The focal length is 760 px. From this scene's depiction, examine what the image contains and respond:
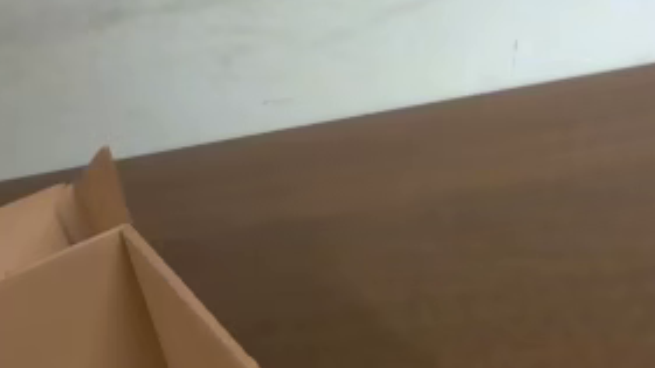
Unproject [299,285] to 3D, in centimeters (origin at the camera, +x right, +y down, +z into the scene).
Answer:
(-1.7, 5.8, 43.3)

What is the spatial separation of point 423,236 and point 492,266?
2.03 inches

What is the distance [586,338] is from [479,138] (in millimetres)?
226

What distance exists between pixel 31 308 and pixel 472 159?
323 mm

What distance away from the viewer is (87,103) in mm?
625

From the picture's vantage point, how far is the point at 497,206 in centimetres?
47.4

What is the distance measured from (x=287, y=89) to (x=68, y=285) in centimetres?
34.3

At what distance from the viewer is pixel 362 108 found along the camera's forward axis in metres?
0.633

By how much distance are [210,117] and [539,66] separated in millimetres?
266

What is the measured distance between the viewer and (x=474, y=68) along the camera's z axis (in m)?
0.619

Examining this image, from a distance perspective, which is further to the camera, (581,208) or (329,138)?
(329,138)

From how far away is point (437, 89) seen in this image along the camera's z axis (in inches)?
24.69

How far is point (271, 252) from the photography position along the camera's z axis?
0.469m

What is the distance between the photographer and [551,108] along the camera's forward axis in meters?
0.579

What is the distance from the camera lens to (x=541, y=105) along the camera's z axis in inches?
23.06

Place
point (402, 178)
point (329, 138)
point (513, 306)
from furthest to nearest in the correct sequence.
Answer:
1. point (329, 138)
2. point (402, 178)
3. point (513, 306)

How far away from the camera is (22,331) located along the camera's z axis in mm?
307

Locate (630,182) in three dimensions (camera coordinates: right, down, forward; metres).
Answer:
(0.177, 0.000, 0.469)

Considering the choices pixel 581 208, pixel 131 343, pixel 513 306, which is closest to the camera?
pixel 131 343

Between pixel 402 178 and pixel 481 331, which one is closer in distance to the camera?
pixel 481 331

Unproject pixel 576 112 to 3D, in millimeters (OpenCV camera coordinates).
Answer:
(175, -50, 564)

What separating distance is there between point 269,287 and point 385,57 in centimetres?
25.0
